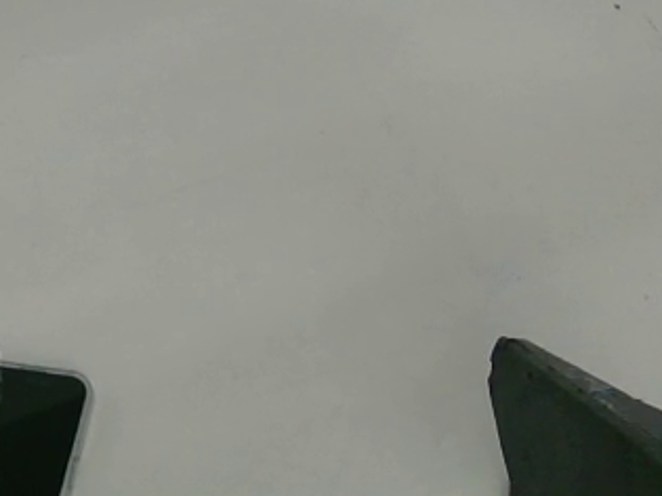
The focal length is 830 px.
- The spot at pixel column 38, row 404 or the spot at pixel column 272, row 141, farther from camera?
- the spot at pixel column 272, row 141
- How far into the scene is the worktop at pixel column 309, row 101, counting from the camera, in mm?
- roughly 592 millimetres
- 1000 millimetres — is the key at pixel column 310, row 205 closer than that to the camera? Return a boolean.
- not in frame
